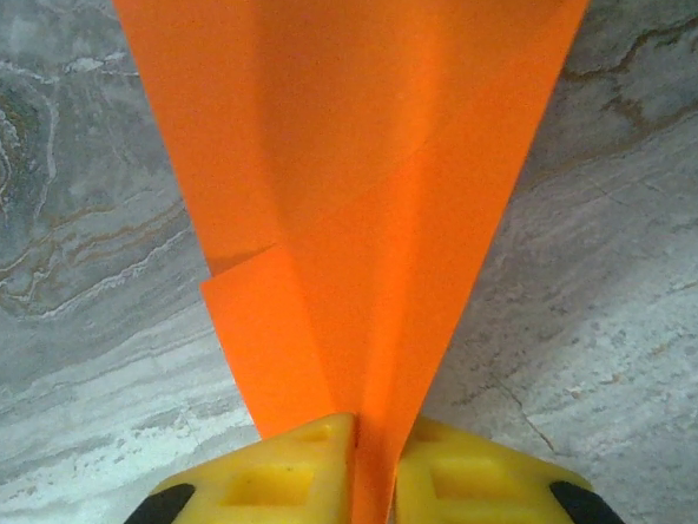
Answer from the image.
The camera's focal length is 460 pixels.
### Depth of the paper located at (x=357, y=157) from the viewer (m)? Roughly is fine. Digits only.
0.10

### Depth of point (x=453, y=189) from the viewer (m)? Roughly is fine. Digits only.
0.10

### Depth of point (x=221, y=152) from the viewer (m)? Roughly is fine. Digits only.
0.11

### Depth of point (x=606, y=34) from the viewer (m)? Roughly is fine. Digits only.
0.09

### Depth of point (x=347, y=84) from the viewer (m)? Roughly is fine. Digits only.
0.10

